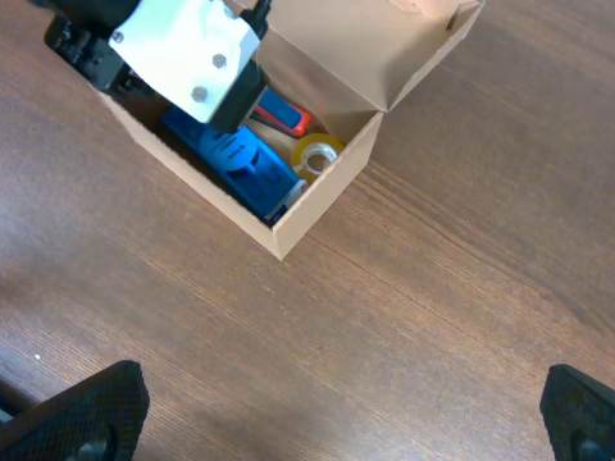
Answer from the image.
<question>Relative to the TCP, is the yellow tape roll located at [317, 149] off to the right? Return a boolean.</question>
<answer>False</answer>
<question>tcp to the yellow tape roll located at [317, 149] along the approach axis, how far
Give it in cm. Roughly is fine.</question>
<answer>34</answer>
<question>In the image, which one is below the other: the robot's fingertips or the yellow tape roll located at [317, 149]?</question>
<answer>The robot's fingertips</answer>
